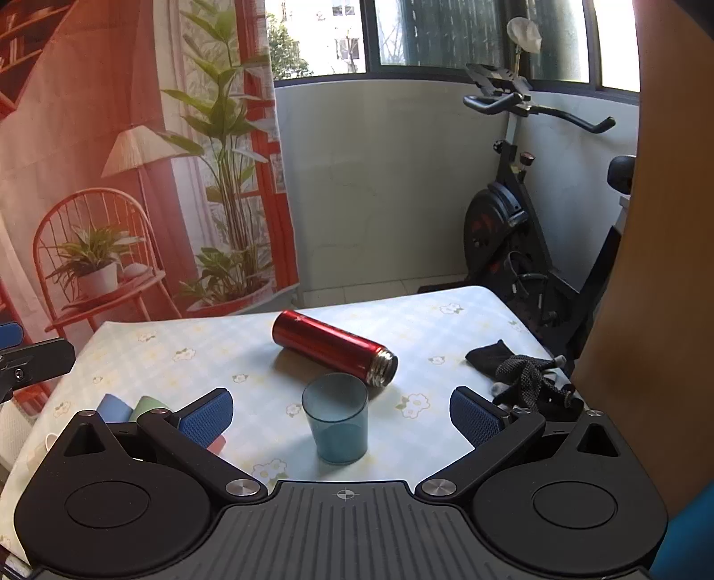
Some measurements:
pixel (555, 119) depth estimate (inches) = 38
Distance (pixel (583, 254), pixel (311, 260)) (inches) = 47
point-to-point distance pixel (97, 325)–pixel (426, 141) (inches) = 58
